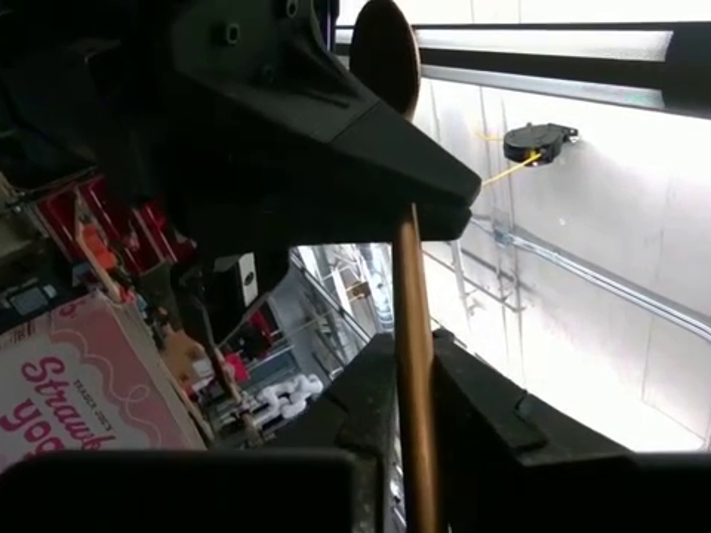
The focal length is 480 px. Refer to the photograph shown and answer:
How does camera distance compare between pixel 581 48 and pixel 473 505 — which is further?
pixel 581 48

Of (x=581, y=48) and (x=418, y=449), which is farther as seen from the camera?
(x=581, y=48)

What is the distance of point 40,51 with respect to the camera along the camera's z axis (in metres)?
0.12

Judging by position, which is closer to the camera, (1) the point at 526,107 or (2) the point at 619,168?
(2) the point at 619,168

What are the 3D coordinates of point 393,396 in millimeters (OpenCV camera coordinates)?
(6, 21, 77)

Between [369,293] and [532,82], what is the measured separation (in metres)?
3.29

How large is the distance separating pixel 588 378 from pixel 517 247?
35.01 inches

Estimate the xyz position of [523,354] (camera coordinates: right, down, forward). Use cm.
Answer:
(119.5, 62.7, 336.2)

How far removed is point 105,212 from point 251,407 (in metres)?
1.66

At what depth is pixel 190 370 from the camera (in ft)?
9.95

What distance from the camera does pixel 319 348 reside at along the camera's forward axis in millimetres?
4793

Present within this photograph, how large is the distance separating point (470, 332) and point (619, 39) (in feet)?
9.57

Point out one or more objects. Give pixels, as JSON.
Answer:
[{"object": "bowl", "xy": [387, 52]}]

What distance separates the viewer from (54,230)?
9.124ft

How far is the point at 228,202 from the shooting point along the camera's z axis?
127 millimetres

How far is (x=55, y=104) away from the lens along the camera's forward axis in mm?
129

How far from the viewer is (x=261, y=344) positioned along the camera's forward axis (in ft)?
15.07

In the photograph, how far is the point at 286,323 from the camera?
4.78 metres
